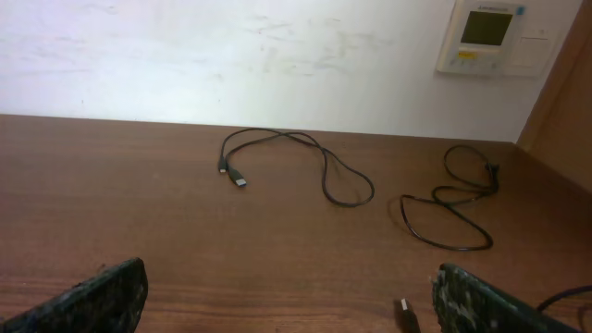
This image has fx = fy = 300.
Side offset from my fingertips to the small plug near x=235, y=175?
Left by 8.9 cm
gripper pushed 20 cm where it points... still short of the small plug near x=235, y=175? (yes/no)
Yes
